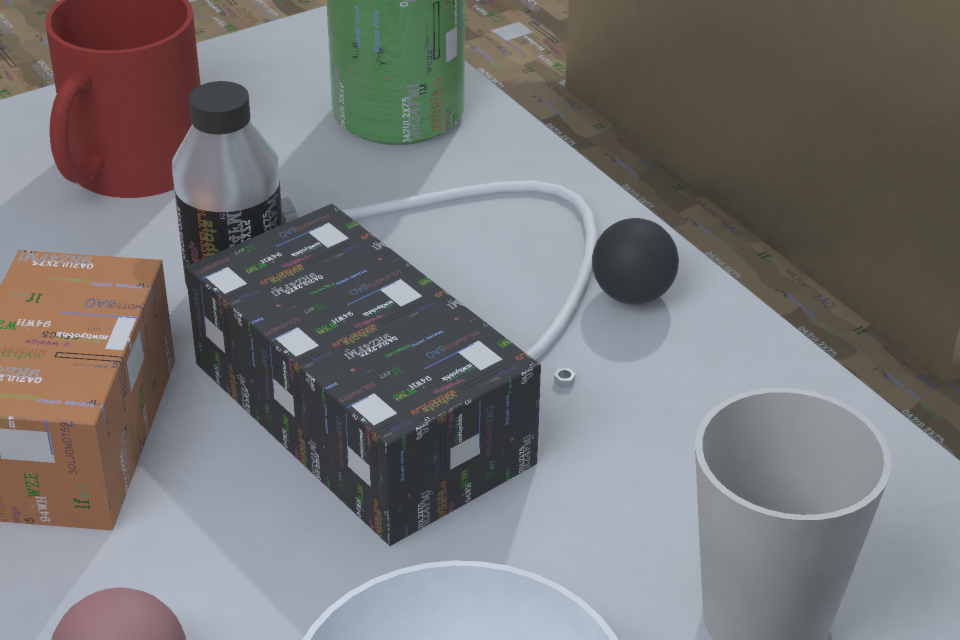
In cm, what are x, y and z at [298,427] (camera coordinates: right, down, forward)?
(-8.7, 5.2, 85.8)

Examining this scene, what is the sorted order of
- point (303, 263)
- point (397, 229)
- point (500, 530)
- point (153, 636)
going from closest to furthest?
point (153, 636), point (500, 530), point (303, 263), point (397, 229)

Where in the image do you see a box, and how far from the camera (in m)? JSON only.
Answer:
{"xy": [365, 370], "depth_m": 0.828}

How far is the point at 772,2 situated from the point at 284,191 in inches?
43.09

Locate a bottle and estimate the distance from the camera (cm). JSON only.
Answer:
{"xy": [223, 175], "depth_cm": 89.9}

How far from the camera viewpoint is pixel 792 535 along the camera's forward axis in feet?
2.33

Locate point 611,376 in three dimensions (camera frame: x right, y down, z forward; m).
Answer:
(0.068, 0.029, 0.927)

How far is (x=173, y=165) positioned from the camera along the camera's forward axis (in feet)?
3.00

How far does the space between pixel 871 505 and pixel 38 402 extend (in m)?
0.37

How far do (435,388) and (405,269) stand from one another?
0.09 meters

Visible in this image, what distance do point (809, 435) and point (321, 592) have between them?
0.23 metres

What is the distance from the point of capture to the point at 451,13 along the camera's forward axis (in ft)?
3.46

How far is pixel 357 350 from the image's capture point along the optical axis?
840mm

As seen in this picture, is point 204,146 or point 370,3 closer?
point 204,146

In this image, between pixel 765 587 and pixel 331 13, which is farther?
pixel 331 13

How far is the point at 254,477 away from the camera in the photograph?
0.86 meters

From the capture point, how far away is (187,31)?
3.332ft

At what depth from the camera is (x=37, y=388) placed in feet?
2.66

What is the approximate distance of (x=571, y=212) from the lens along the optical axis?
1.04 m
